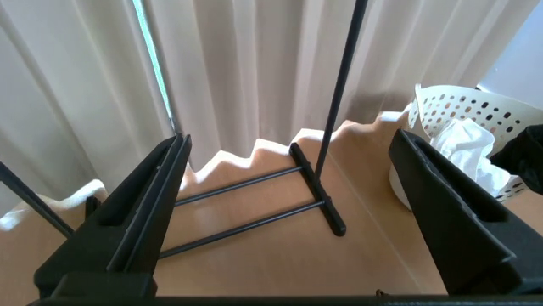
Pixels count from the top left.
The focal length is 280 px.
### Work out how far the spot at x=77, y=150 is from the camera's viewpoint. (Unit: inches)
31.7 in

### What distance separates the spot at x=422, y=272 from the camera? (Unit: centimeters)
82.9 cm

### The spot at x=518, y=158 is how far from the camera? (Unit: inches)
27.9 in

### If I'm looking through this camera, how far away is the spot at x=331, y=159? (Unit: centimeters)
112.1 cm

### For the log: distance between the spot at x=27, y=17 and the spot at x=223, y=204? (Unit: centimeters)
68.9 cm

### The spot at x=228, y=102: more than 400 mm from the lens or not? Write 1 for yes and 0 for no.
1

